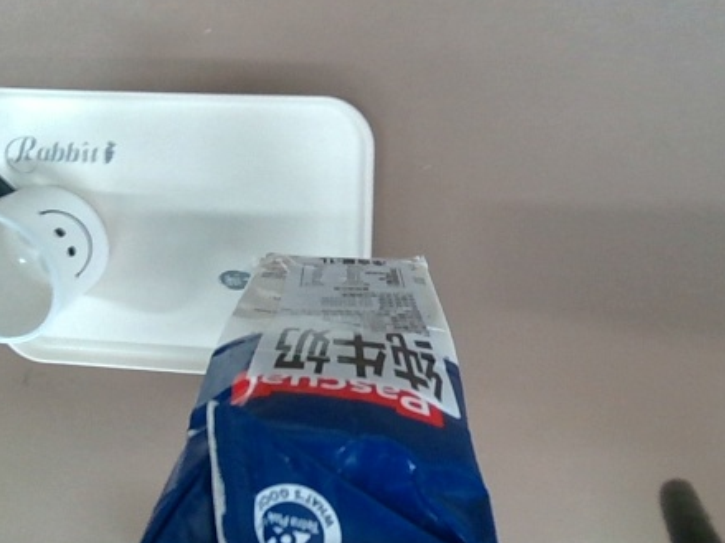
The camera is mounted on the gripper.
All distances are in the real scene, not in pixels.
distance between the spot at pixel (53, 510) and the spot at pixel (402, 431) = 606 millimeters.
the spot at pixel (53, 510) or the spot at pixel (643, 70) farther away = The spot at pixel (53, 510).
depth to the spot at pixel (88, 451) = 569 millimeters.
